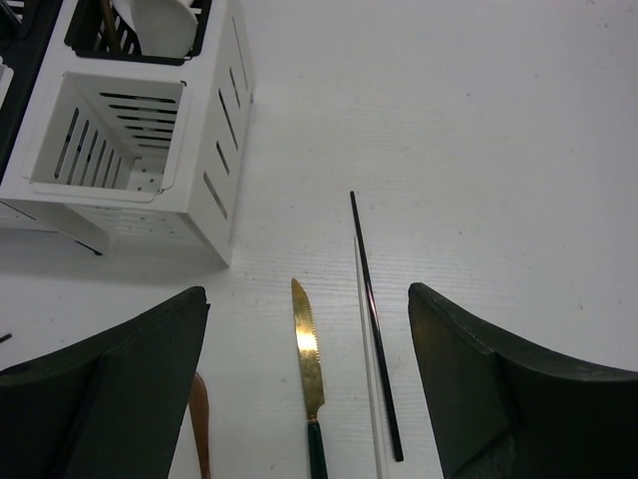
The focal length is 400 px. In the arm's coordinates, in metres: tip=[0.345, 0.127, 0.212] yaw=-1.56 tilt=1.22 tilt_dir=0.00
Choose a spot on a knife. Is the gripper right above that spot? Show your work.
Knife: pixel (304, 324)
Spot straight below the gripper: (305, 343)
Offset right in the picture ≈ -0.001 m
Offset up in the picture ≈ 0.014 m
Picture right, in the arm's axes = (cos(yaw), sin(yaw)) = (cos(-1.56), sin(-1.56)) = (0.011, -1.000)
Picture up, in the arm's axes = (-sin(yaw), cos(yaw)) = (1.000, 0.011)
Move = offset right · picture right + offset up · picture up = -0.001 · (0.011, -1.000) + 0.014 · (1.000, 0.011) = (0.014, 0.001) m
New position = tip + move = (0.345, 0.127) + (0.014, 0.001) = (0.359, 0.128) m
Distance to move = √(0.014² + 0.001²) = 0.014 m
Lined up (within 0.02 m)? 0.014 < 0.02, so yes
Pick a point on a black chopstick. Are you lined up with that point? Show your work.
Black chopstick: pixel (397, 449)
Spot straight below the gripper: (305, 343)
Offset right in the picture ≈ 0.071 m
Offset up in the picture ≈ -0.081 m
Picture right, in the arm's axes = (cos(yaw), sin(yaw)) = (cos(-1.56), sin(-1.56)) = (0.011, -1.000)
Picture up, in the arm's axes = (-sin(yaw), cos(yaw)) = (1.000, 0.011)
Move = offset right · picture right + offset up · picture up = 0.071 · (0.011, -1.000) + (-0.081) · (1.000, 0.011) = (-0.080, -0.072) m
New position = tip + move = (0.345, 0.127) + (-0.080, -0.072) = (0.265, 0.055) m
Distance to move = √((-0.080)² + (-0.072)²) = 0.108 m
Lined up (within 0.02 m)? 0.108 ≥ 0.02, so no
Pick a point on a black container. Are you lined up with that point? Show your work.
Black container: pixel (85, 34)
Spot straight below the gripper: (305, 343)
Offset right in the picture ≈ -0.146 m
Offset up in the picture ≈ 0.182 m
Picture right, in the arm's axes = (cos(yaw), sin(yaw)) = (cos(-1.56), sin(-1.56)) = (0.011, -1.000)
Picture up, in the arm's axes = (-sin(yaw), cos(yaw)) = (1.000, 0.011)
Move = offset right · picture right + offset up · picture up = -0.146 · (0.011, -1.000) + 0.182 · (1.000, 0.011) = (0.180, 0.148) m
New position = tip + move = (0.345, 0.127) + (0.180, 0.148) = (0.525, 0.275) m
Distance to move = √(0.180² + 0.148²) = 0.233 m
Lined up (within 0.02 m)? 0.233 ≥ 0.02, so no
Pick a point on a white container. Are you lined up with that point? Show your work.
White container: pixel (125, 160)
Spot straight below the gripper: (305, 343)
Offset right in the picture ≈ -0.149 m
Offset up in the picture ≈ 0.141 m
Picture right, in the arm's axes = (cos(yaw), sin(yaw)) = (cos(-1.56), sin(-1.56)) = (0.011, -1.000)
Picture up, in the arm's axes = (-sin(yaw), cos(yaw)) = (1.000, 0.011)
Move = offset right · picture right + offset up · picture up = -0.149 · (0.011, -1.000) + 0.141 · (1.000, 0.011) = (0.139, 0.151) m
New position = tip + move = (0.345, 0.127) + (0.139, 0.151) = (0.484, 0.278) m
Distance to move = √(0.139² + 0.151²) = 0.205 m
Lined up (within 0.02 m)? 0.205 ≥ 0.02, so no
